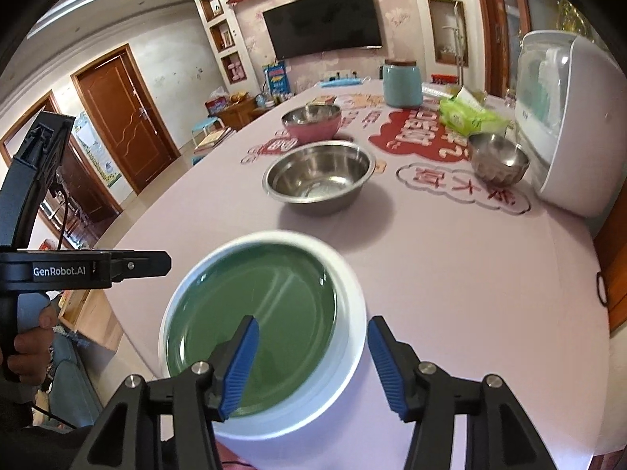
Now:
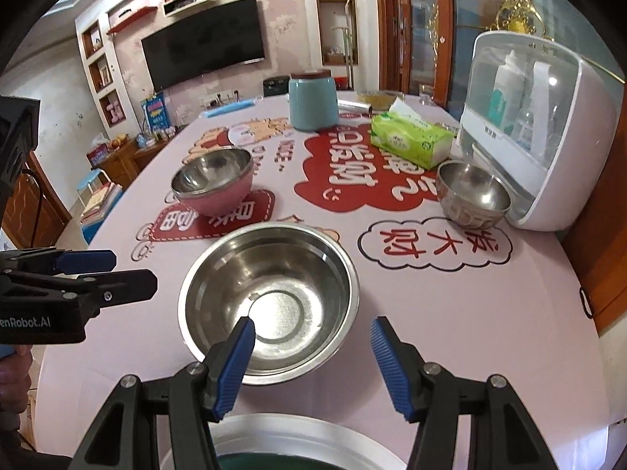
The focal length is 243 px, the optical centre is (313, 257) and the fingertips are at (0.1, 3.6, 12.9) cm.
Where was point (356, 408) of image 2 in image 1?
[364, 247]
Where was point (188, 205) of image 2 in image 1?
[291, 136]
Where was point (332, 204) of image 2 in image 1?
[390, 150]
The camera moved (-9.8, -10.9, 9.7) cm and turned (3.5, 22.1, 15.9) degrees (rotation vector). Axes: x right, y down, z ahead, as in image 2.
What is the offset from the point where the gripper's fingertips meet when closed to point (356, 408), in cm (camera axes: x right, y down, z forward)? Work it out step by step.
Match in image 1: (364, 247)
Lens distortion: too large to triangulate
Estimated depth ≈ 16.7 cm
Right of the camera ≈ 3.5 cm
Down from the camera ≈ 12.3 cm
From the fingertips = (right, down, depth) - fingertips = (3.5, 12.3, 16.7) - (0.1, 3.6, 12.9) = (3.4, 8.7, 3.8) cm
Between the fingers? no
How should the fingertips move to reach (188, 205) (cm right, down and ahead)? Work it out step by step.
Match in image 1: (291, 136)
Lens distortion: too large to triangulate
Estimated depth ≈ 28.3 cm
Right of the camera ≈ -16.4 cm
Down from the camera ≈ -6.7 cm
From the fingertips = (right, down, depth) - fingertips = (-16.4, -6.7, 28.3) - (0.1, 3.6, 12.9) = (-16.5, -10.3, 15.4) cm
Between the fingers? no
